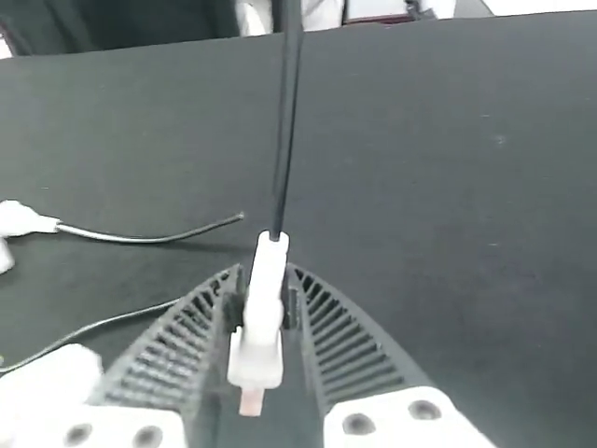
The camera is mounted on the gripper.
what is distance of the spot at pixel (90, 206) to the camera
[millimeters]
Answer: 264 millimeters
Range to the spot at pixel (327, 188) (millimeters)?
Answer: 256 millimeters
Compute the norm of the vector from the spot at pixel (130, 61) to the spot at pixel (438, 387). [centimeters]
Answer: 33.7 centimeters
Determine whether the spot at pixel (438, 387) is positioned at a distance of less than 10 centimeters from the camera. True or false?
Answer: false
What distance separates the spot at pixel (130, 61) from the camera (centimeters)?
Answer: 35.2 centimeters
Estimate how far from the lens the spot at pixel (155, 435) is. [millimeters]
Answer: 75 millimeters
